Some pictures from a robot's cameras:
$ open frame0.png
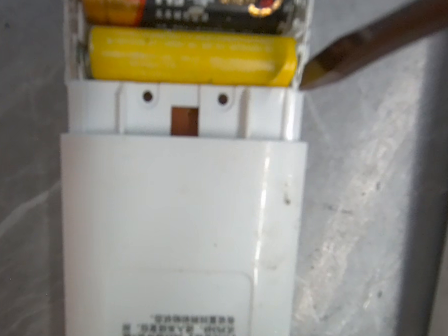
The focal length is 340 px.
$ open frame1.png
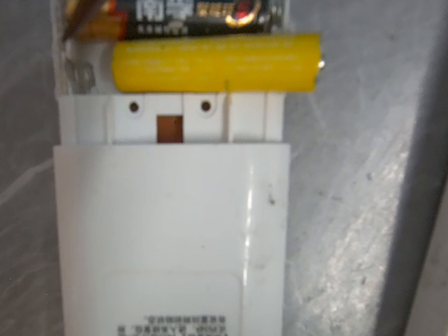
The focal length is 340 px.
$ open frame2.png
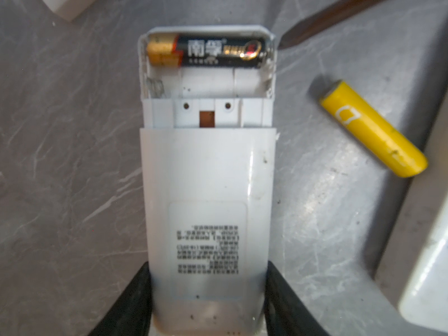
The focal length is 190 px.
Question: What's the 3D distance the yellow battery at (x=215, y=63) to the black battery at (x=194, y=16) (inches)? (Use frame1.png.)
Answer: 0.4 inches

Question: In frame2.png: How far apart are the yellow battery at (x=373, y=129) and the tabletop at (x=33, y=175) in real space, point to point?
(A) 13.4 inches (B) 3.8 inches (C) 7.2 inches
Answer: C

